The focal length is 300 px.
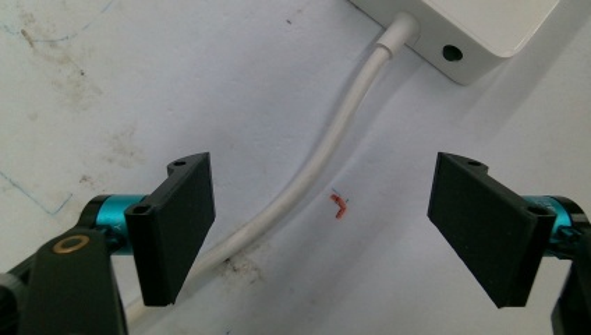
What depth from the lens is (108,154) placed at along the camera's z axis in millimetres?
144

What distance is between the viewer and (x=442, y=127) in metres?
0.145

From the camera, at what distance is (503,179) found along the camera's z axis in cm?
14.3

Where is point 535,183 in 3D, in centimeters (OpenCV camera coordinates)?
(11.4, 0.8, 14.3)

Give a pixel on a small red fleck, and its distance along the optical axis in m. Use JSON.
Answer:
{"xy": [343, 207], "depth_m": 0.142}

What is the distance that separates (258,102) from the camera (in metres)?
0.146

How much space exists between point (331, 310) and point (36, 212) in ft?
0.476

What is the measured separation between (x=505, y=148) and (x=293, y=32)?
0.117m

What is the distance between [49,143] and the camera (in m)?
0.145

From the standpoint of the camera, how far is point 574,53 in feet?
0.487

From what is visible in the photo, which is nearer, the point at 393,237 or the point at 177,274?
the point at 177,274

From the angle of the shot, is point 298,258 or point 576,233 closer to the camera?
point 576,233

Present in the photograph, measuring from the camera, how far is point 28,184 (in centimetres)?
14.3

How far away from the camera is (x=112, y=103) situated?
0.480 ft

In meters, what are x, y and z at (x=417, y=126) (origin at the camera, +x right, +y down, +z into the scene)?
(0.058, -0.020, 0.145)

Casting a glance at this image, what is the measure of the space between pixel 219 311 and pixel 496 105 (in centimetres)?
16.4

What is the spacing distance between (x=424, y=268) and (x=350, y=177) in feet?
0.176

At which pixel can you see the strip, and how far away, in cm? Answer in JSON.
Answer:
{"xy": [481, 35], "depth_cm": 11.9}

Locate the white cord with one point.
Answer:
[328, 150]
